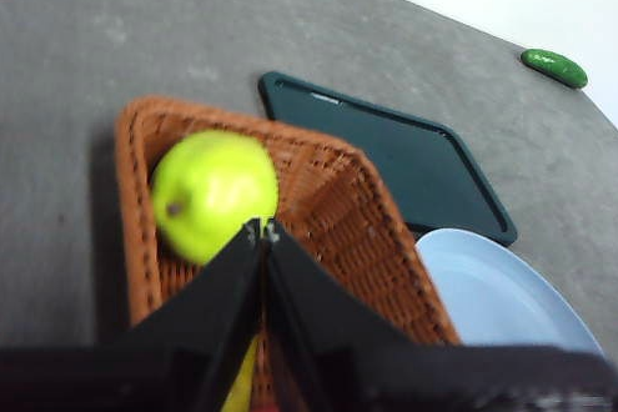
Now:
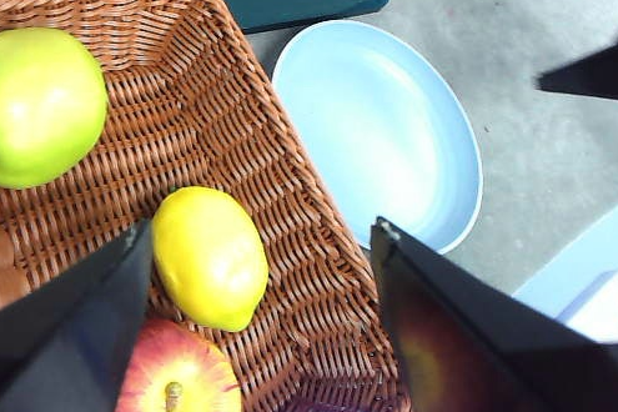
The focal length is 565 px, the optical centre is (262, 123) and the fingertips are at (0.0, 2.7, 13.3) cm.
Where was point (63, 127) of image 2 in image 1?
[244, 204]
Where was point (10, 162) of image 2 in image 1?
[199, 220]
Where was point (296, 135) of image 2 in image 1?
[439, 297]
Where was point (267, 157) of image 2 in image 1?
[408, 315]
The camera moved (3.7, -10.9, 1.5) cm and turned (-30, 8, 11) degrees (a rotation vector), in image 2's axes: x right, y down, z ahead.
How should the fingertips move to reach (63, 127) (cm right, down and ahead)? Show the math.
Match in image 1: (244, 204)
Lens distortion: small
Without the rotation = (244, 204) rotated by (30, -8, -11) degrees = (146, -92)
Parallax in y = -92 - 127 = -219 px
Pixels from centre = -92 - 123 = -215 px
Depth = (focal length × move down - pixels from centre × move ahead) / parallax = (565 × (-10.9) - (-215) × 1.5) / (-219) = (-6158.5 - (-322.5)) / (-219) = -5836 / (-219) = 26.6 cm
Right of the camera = (x - centre x) × depth / focal length = (63 - 262) × 26.6 / 565 = -9.4 cm
Down from the camera = (y - centre y) × depth / focal length = (127 - 123) × 26.6 / 565 = 0.2 cm
Offset = (right, down, depth) - fingertips = (-9.4, 0.2, 26.6) - (0.0, 2.7, 13.3) = (-9.4, -2.5, 13.3) cm
Between the fingers? no
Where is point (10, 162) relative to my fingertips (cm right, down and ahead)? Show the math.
Match in image 1: (199, 220)
Lens distortion: small
Without the rotation = (199, 220) rotated by (30, -8, -11) degrees = (102, -66)
Parallax in y = -66 - 162 = -228 px
Pixels from centre = -66 - 123 = -189 px
Depth = (focal length × move down - pixels from centre × move ahead) / parallax = (565 × (-10.9) - (-189) × 1.5) / (-228) = (-6158.5 - (-283.5)) / (-228) = -5875 / (-228) = 25.8 cm
Right of the camera = (x - centre x) × depth / focal length = (10 - 262) × 25.8 / 565 = -11.5 cm
Down from the camera = (y - centre y) × depth / focal length = (162 - 123) × 25.8 / 565 = 1.8 cm
Offset = (right, down, depth) - fingertips = (-11.5, 1.8, 25.8) - (0.0, 2.7, 13.3) = (-11.5, -0.9, 12.5) cm
Between the fingers? no
